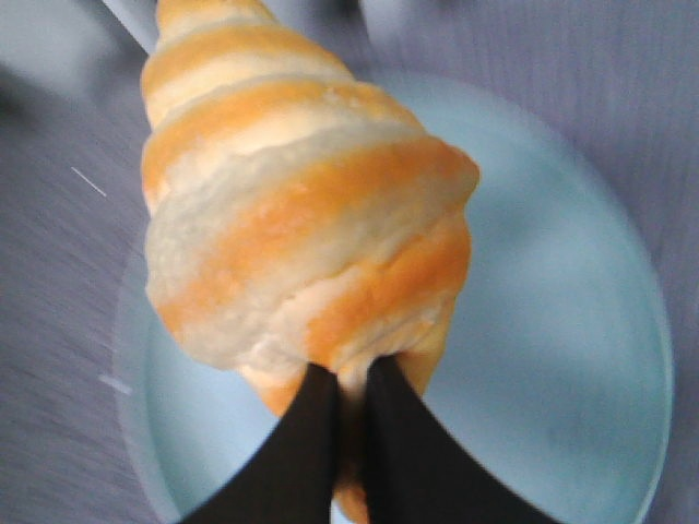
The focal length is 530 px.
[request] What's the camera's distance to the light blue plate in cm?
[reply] 20.9 cm.
